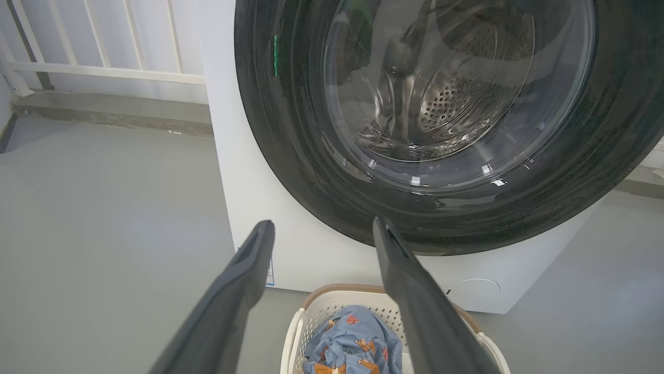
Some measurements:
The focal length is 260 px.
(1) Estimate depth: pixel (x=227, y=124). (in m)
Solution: 0.331 m.
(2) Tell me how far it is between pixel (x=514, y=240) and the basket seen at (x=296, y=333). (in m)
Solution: About 0.327 m, straight-line.
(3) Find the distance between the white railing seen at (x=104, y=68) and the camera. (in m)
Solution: About 1.033 m.
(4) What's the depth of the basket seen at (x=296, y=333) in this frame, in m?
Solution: It's roughly 0.360 m from the lens.
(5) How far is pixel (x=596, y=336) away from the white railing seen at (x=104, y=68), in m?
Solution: Straight line: 1.773 m.
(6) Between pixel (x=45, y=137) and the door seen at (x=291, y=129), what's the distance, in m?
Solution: 1.247 m or so.
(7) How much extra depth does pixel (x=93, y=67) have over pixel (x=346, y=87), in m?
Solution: Estimated 0.718 m.
